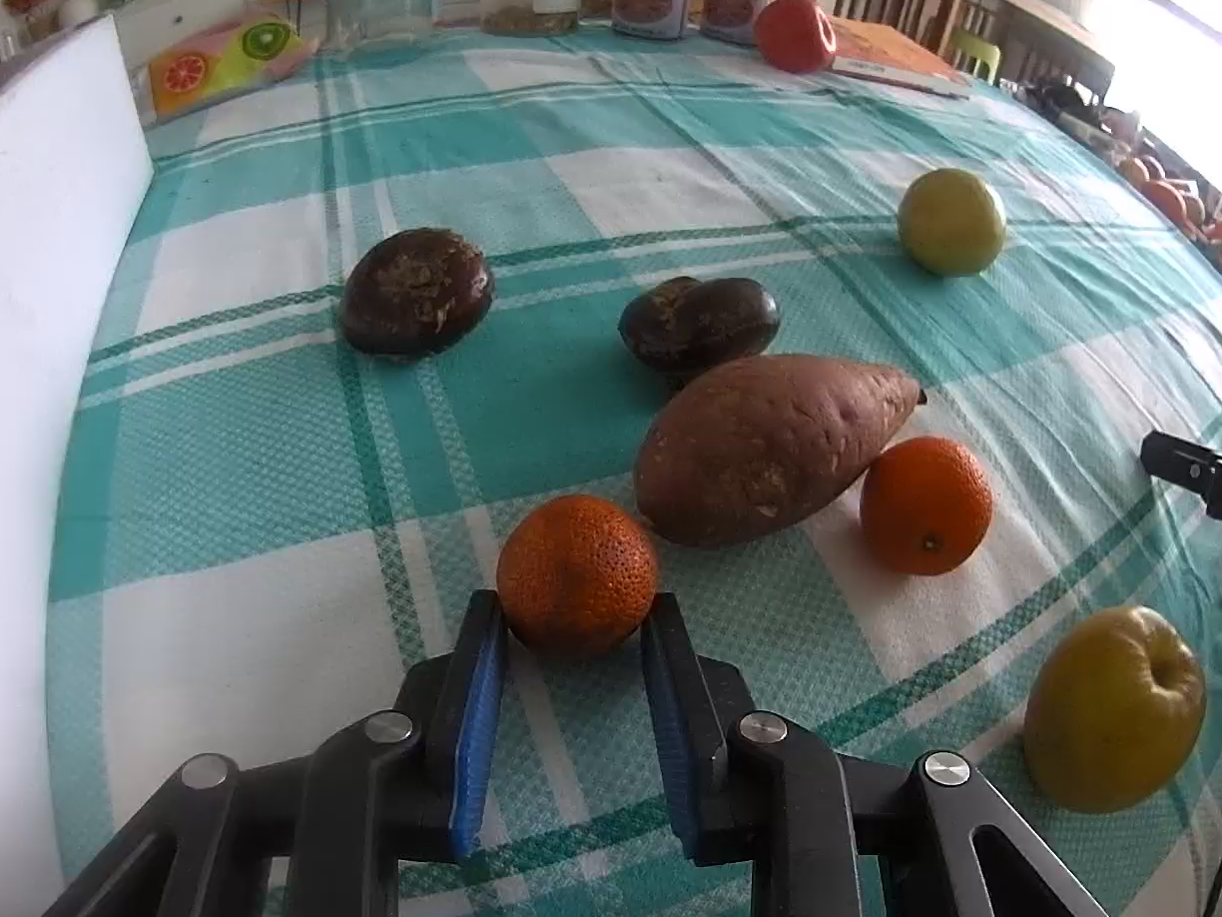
Q: If the box drawn around the green citrus is expanded until it covers the rough orange tangerine at pixel (577,575) too, which vertical edge of the box stays where it was, the right or left one?
A: Right
Q: Tap the green citrus on its side farthest from the rough orange tangerine at pixel (577,575). Does it scoot right or left as the camera sees it?
A: Left
Q: Which wording, farther from or closer to, turns 'the green citrus is ___ the lens than the red apple' into an incorrect statement?
A: Farther from
Q: In a camera frame with z pointing forward, is the z-offset from the green citrus to the sweet potato negative or positive?
A: Negative
